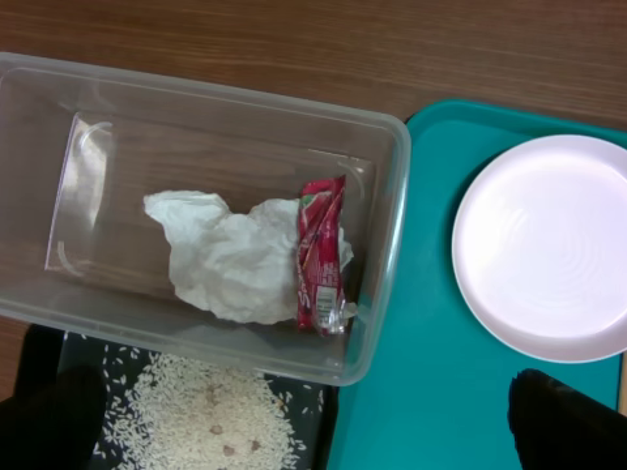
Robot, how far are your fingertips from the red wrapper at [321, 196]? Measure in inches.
10.8
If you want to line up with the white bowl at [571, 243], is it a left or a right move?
right
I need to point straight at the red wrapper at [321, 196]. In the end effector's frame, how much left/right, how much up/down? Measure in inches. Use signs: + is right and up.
0.4, -2.3
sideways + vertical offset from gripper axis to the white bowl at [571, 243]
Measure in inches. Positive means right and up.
8.9, -3.7
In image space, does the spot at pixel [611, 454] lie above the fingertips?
no
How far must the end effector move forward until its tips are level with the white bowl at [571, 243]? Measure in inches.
10.0
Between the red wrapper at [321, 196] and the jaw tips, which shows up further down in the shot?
the jaw tips
